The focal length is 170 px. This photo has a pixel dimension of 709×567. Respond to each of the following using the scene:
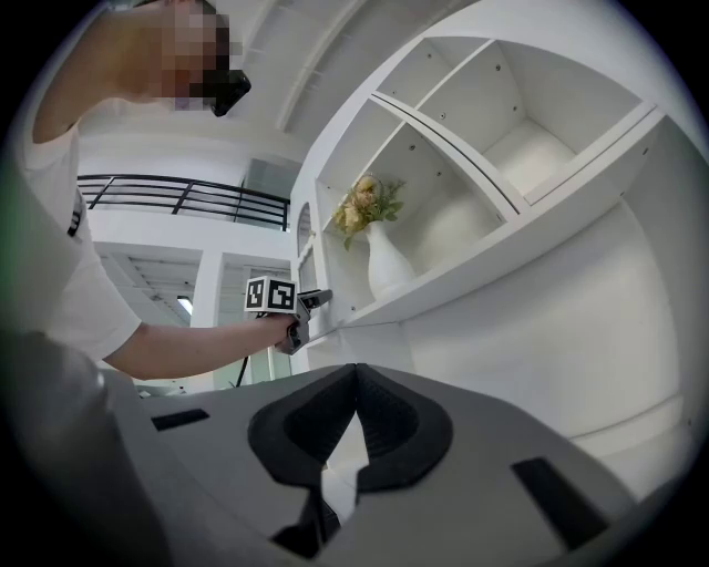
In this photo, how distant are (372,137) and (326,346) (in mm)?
834

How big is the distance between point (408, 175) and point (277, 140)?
4.43 meters

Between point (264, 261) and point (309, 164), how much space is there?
1.30 m

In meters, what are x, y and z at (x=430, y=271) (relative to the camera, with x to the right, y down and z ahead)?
(0.103, -0.014, 0.223)

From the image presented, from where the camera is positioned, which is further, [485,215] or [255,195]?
[255,195]

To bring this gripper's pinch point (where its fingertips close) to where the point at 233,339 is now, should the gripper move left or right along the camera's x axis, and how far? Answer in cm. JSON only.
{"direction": "left", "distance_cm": 19.5}

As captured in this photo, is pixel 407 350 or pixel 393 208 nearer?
pixel 393 208

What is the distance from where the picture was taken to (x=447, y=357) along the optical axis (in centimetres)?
40.5

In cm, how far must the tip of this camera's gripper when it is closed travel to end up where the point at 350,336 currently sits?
31.8

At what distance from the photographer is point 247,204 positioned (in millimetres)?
2143

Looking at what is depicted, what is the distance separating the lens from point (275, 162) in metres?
2.85

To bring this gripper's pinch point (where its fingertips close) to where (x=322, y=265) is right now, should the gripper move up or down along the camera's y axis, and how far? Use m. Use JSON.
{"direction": "up", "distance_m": 0.102}

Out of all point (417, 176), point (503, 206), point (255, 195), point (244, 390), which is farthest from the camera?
point (255, 195)

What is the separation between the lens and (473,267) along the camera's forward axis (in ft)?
0.70

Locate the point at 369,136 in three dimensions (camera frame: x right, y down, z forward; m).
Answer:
(0.047, -0.557, 0.520)

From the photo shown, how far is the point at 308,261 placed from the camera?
0.63 metres

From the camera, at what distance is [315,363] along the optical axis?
57.4 cm

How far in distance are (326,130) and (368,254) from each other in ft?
6.07

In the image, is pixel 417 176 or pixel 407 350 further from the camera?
pixel 407 350

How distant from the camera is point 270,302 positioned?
0.27 m

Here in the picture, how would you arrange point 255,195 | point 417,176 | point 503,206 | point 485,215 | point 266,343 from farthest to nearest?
point 255,195, point 417,176, point 485,215, point 266,343, point 503,206

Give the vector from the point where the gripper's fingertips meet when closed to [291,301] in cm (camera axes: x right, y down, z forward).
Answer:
(-11.7, -1.5, 19.9)

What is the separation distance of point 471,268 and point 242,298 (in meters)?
3.37

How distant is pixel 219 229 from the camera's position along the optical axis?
1523mm

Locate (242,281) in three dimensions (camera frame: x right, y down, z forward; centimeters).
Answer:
(-177.2, -0.2, 227.9)

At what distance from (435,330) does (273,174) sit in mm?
4178

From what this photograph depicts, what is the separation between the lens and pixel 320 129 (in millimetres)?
3239
